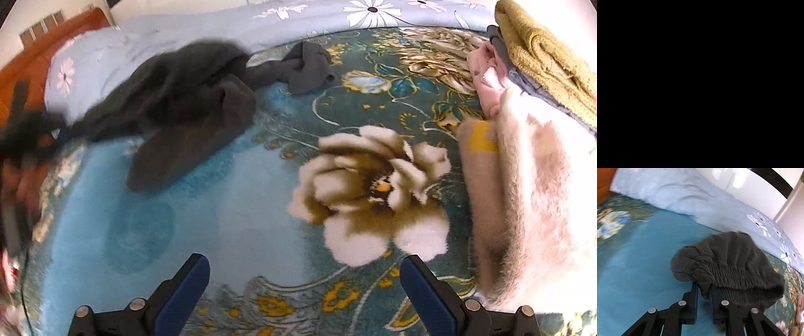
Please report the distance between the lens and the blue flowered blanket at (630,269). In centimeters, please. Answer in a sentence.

From the lens, the blue flowered blanket at (630,269) is about 20.5 cm away.

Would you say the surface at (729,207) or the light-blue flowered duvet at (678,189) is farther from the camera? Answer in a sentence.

For the surface at (729,207) versus the light-blue flowered duvet at (678,189), the deeper object is the surface at (729,207).

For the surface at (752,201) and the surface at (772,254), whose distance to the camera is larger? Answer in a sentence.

Between the surface at (752,201) and the surface at (772,254), the one lying at greater depth is the surface at (752,201).

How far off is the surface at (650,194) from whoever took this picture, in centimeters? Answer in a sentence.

The surface at (650,194) is at a depth of 36.3 cm.

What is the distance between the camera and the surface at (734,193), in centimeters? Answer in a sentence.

From the viewpoint of this photo, the surface at (734,193) is 129.3 cm away.

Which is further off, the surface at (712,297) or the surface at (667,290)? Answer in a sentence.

Of the surface at (712,297) and the surface at (667,290), the one farther from the camera is the surface at (667,290).

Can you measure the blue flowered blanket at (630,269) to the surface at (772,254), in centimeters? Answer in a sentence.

A straight line from the blue flowered blanket at (630,269) to the surface at (772,254) would be 67.6 cm long.

